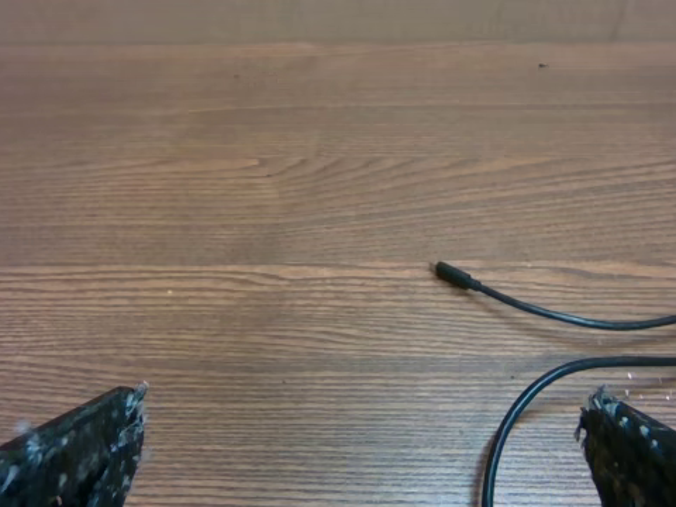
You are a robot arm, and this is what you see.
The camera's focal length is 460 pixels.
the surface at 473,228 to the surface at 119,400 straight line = 27.5 centimeters
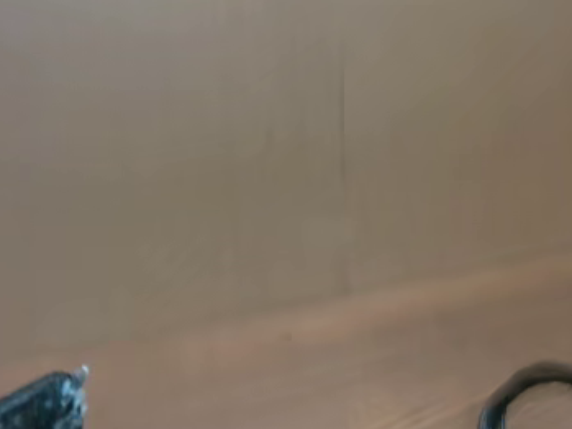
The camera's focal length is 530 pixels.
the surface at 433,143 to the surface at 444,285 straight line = 21.2 centimeters
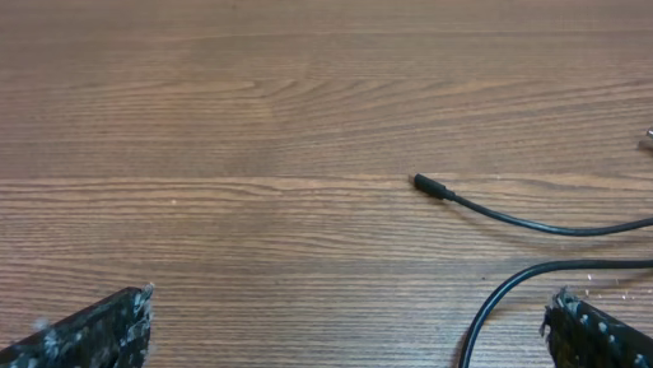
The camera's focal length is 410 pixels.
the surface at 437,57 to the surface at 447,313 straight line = 26.9 centimeters
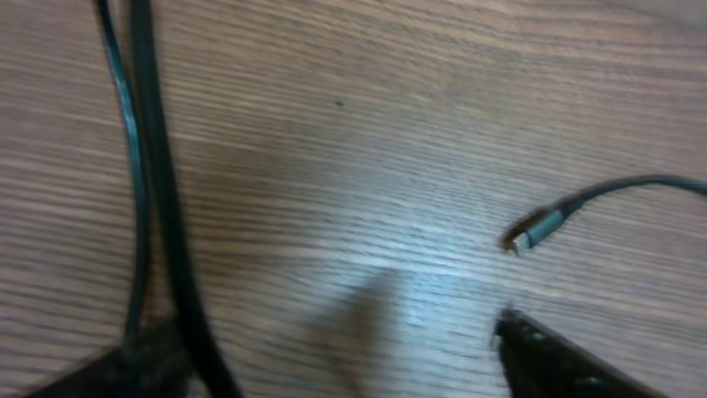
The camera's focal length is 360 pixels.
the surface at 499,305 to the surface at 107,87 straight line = 20.4 centimeters
